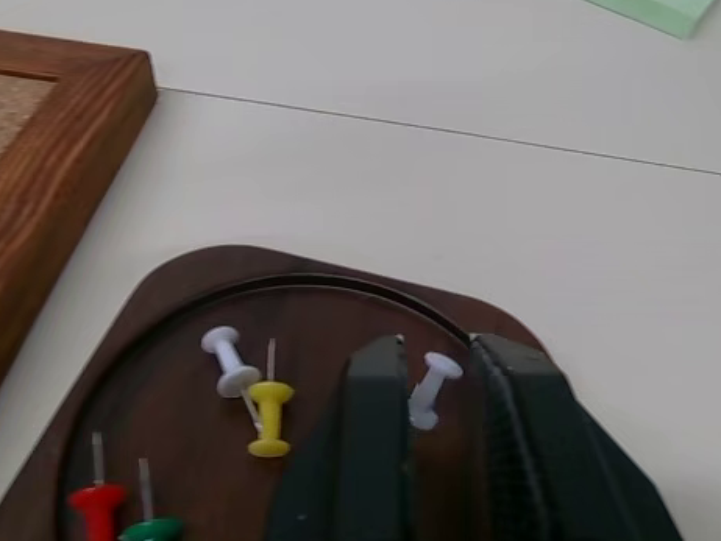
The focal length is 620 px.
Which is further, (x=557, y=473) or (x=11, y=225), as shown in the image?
(x=11, y=225)

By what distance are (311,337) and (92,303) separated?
5.5 centimetres

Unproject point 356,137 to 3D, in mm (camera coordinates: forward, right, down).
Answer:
(201, -1, -43)

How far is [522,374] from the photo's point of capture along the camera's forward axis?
0.078 metres

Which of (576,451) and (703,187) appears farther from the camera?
(703,187)

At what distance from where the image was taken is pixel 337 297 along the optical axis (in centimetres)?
14.6

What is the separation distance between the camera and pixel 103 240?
6.35 inches

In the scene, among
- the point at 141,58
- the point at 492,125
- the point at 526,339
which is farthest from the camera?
the point at 492,125

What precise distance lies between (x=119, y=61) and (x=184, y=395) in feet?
0.374

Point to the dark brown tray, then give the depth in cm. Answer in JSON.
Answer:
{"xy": [197, 317], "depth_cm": 13.8}

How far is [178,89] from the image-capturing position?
0.680ft

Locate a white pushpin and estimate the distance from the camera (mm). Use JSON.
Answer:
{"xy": [429, 390], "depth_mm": 120}

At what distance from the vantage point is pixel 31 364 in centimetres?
13.5

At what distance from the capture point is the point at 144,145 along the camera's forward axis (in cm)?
18.8

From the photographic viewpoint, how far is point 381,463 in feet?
0.210

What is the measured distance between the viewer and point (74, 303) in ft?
0.482

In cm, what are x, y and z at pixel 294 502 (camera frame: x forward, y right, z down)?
(6.6, -0.7, 2.5)

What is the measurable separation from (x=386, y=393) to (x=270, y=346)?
0.210 ft

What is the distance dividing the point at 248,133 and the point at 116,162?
0.136 feet
